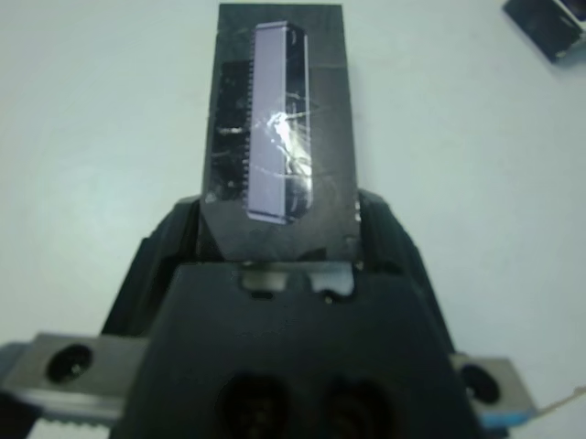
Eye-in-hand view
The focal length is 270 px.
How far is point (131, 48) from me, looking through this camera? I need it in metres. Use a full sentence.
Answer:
From the viewpoint of this photo, point (131, 48) is 0.137 m away.
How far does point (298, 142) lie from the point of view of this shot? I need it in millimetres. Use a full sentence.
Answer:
In this image, the depth of point (298, 142) is roughly 98 mm.
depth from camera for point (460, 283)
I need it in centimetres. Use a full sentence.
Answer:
The distance from the camera to point (460, 283) is 11.2 cm.
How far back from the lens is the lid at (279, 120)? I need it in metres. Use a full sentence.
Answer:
The distance between the lens and the lid at (279, 120) is 0.101 m.
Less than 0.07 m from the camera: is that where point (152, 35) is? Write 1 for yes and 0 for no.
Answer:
0
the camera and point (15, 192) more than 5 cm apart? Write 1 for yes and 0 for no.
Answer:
1
